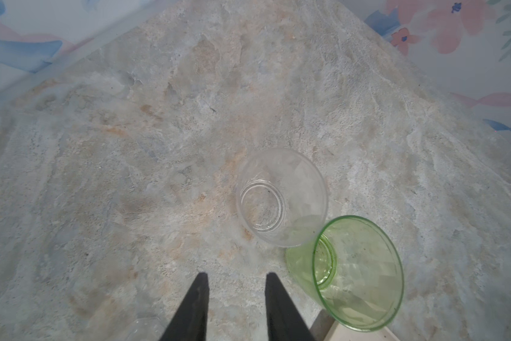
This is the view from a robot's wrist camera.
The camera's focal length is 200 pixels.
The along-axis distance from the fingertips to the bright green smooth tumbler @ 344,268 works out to 4in.
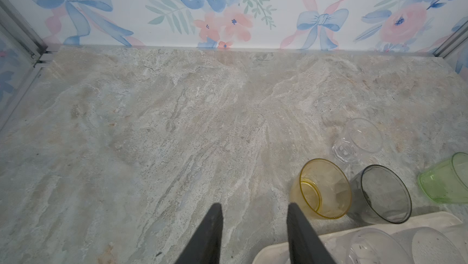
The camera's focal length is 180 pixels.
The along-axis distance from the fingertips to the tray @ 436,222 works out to 6in.
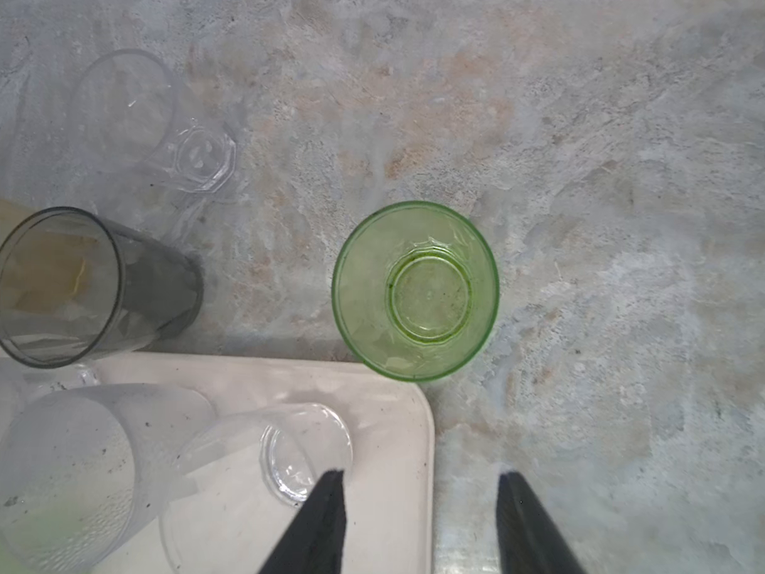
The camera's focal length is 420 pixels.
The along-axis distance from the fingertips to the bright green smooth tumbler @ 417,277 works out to 7in.
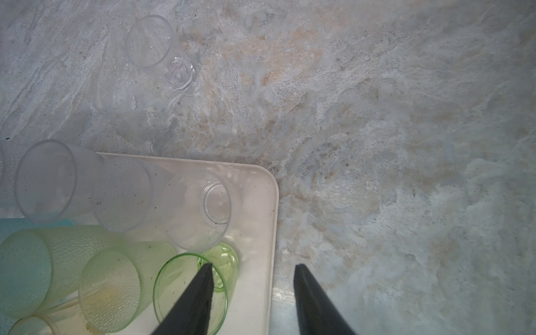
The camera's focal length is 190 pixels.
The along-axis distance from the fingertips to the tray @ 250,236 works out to 5in.
